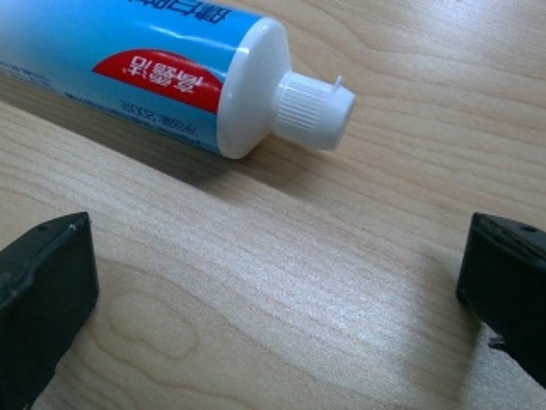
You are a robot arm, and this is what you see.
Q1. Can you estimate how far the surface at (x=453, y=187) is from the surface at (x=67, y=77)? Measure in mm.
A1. 117 mm

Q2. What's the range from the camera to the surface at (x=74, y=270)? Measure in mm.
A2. 70 mm

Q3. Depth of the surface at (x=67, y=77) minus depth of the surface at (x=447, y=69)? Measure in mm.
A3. -38 mm

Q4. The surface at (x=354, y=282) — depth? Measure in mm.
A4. 101 mm

